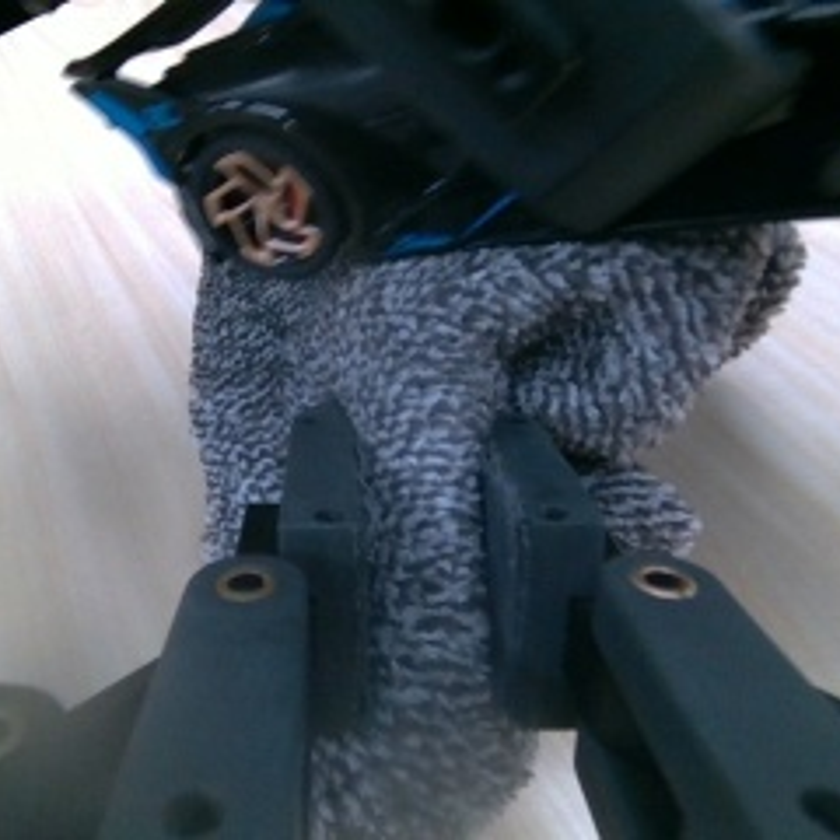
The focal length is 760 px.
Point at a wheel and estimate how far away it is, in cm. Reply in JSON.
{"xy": [264, 201], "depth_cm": 9.8}
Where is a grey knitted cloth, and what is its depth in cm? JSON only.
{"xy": [575, 334], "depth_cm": 9.2}
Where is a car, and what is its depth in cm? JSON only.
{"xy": [376, 131], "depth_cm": 8.8}
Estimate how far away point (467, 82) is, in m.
0.069
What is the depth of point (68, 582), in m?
0.189
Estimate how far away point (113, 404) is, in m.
0.222
